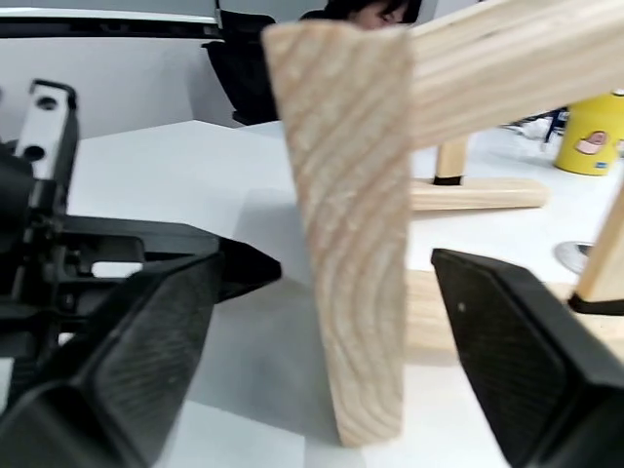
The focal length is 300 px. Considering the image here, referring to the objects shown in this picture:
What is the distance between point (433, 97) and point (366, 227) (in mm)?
51

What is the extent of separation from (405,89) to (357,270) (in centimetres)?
4.6

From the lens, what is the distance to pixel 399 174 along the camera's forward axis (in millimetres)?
73

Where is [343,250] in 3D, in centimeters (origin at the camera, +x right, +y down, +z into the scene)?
(0.8, 0.0, 8.2)

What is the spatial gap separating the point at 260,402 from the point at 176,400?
78mm

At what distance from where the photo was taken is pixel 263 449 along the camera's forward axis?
12.3 centimetres

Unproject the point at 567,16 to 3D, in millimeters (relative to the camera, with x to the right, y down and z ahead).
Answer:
(75, -69, 85)

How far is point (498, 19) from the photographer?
0.093m

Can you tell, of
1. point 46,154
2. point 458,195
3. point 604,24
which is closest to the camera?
point 604,24

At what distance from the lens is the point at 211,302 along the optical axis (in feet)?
0.297

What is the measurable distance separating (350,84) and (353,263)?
44 millimetres

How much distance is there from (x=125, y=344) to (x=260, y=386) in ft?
0.347

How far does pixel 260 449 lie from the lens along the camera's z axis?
0.405ft

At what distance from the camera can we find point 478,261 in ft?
0.255

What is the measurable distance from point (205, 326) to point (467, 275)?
0.247ft

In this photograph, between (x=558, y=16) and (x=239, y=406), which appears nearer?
(x=558, y=16)

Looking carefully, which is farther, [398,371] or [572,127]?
[572,127]

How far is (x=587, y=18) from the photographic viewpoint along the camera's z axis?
83 mm

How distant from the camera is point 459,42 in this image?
0.094 m

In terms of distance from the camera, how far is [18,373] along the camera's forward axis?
0.096 metres

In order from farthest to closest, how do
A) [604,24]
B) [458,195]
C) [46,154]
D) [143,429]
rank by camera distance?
[458,195]
[46,154]
[604,24]
[143,429]

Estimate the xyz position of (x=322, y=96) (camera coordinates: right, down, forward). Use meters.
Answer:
(0.002, -0.035, 0.067)

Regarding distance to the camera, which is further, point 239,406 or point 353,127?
point 239,406
